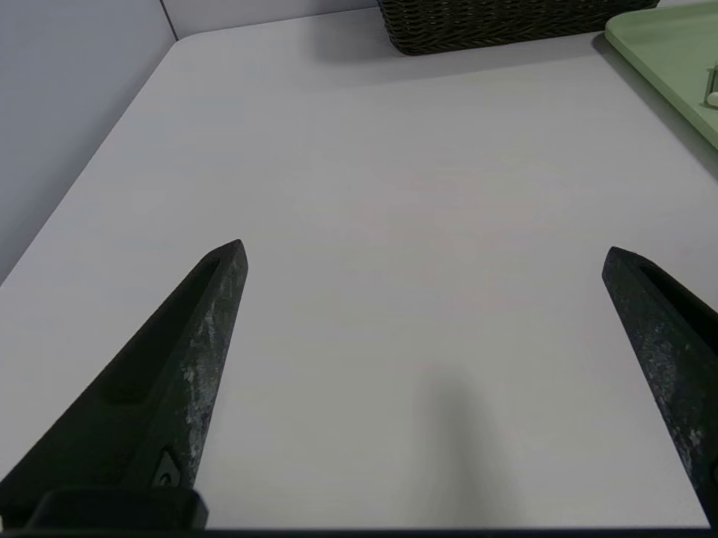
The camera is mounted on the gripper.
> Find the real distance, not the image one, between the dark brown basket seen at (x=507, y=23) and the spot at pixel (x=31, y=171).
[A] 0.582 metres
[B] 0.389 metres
B
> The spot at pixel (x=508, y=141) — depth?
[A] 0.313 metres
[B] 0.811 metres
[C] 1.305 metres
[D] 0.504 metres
A
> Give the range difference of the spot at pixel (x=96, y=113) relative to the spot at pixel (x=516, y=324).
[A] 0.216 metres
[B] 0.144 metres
A
